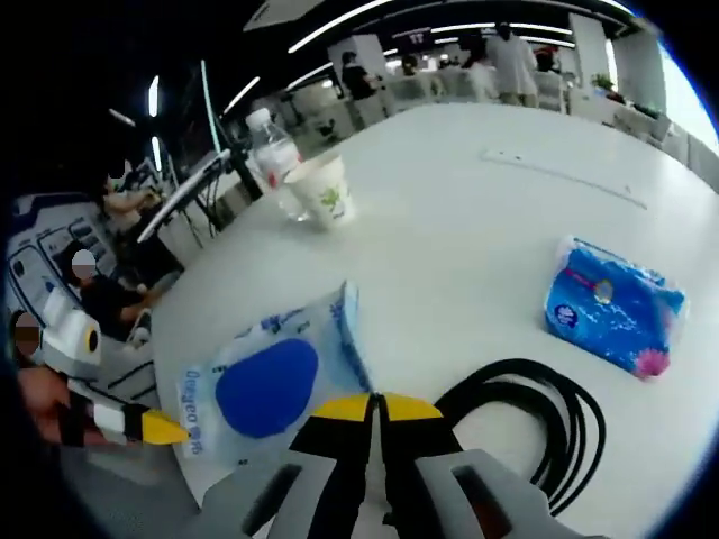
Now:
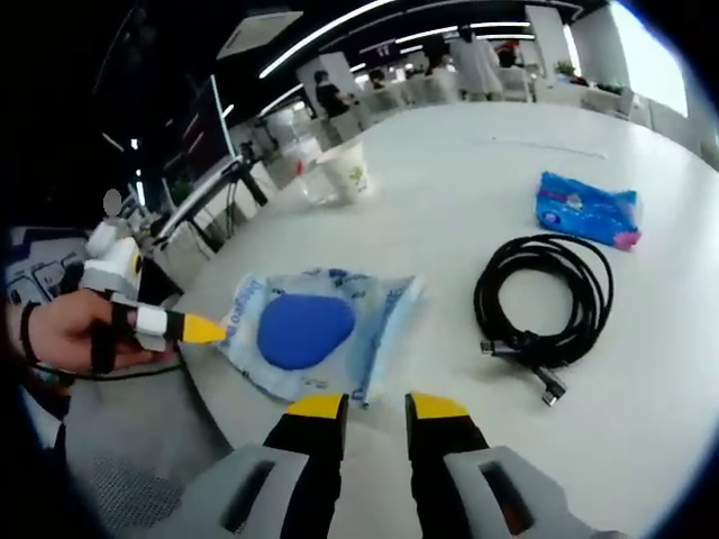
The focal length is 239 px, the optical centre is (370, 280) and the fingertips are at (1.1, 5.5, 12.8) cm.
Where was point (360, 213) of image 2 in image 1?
[331, 248]
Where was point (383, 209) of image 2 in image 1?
[356, 248]
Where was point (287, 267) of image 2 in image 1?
[242, 312]
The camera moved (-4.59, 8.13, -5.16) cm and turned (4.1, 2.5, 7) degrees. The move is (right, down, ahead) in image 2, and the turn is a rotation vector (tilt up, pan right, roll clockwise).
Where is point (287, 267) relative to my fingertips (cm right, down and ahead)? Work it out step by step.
In image 1: (242, 312)
Lens distortion: large, but it has little effect on this depth
With the camera's turn undone = (242, 312) rotated by (-4.1, -2.5, -7) degrees = (232, 347)
Disparity in y = 347 − 267 = 80 px
Pixels from centre = 347 − 280 = 67 px
Depth = (focal length × move down − pixels from centre × move ahead) / disparity = (239 × 8.13 − 67 × (-5.16)) / 80 = (1943.07 − (-345.72)) / 80 = 2288.79 / 80 = 28.6 cm
Right of the camera ≈ -10.4 cm
Down from the camera ≈ -1.6 cm
Offset = (right, down, depth) − fingertips = (-10.4, -1.6, 28.6) − (1.1, 5.5, 12.8) = (-11.5, -7.1, 15.8) cm
Would the fingertips close on that exact spot? no
